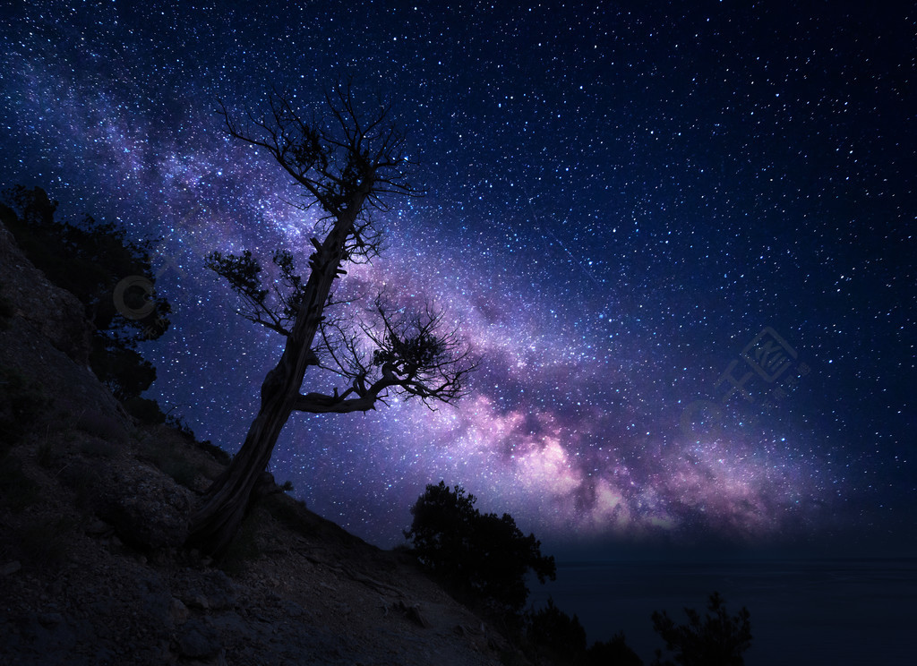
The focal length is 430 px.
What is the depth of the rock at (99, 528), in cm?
594.3
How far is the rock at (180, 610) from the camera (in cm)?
535.2
